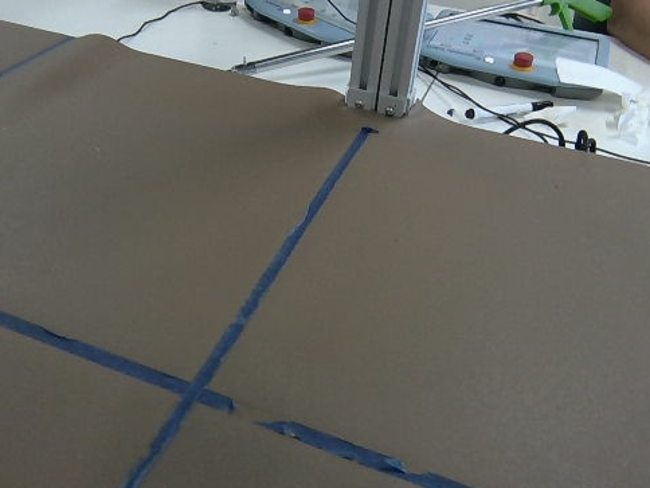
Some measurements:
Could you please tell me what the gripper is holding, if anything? Nothing that can be seen
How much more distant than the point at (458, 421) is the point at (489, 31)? It's 68.6 cm farther away.
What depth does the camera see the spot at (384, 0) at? 55.7 cm.
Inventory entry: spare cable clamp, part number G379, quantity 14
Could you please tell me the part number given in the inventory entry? The part number is G379.
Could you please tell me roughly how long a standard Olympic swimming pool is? 50 metres
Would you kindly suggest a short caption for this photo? Taped brown work surface beside control pendants
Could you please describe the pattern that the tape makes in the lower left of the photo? A cross of two blue strips
